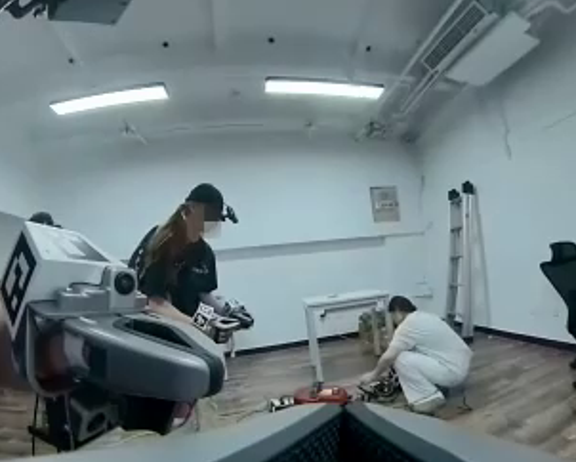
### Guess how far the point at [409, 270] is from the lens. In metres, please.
3.98

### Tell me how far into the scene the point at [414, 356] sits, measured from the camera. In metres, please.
1.65

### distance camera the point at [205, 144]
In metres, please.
3.89

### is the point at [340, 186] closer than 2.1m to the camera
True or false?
false

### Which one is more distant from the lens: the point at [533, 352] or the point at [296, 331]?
point at [296, 331]

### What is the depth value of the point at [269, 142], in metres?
3.97

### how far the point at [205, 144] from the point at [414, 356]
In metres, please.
3.56

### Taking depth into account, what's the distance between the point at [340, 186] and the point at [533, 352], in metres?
3.09

